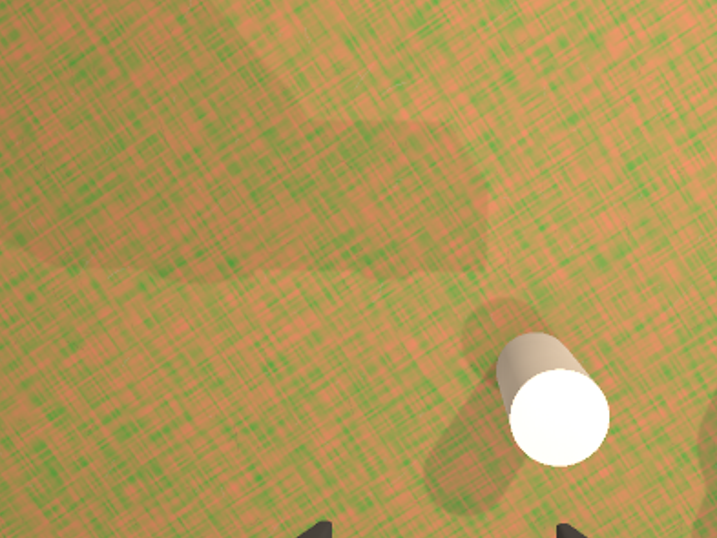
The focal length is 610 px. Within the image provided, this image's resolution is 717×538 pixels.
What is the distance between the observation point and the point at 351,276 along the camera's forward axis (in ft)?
1.079

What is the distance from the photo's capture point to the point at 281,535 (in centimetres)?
35.0

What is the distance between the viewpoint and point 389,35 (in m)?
0.312

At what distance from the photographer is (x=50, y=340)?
0.356m

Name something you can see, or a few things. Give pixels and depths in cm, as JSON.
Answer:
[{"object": "cylinder", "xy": [550, 400], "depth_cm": 24.9}]

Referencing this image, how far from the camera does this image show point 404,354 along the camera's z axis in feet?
1.081

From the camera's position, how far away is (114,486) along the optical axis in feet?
1.183

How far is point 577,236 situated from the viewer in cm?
30.9
